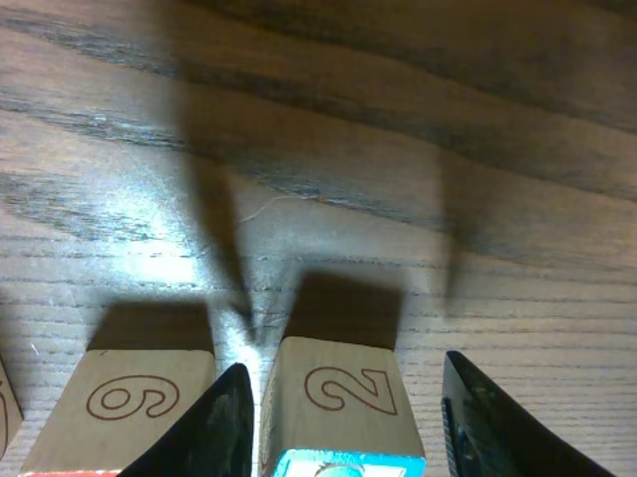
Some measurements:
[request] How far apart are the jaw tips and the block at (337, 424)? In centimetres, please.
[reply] It measures 1.1 cm.
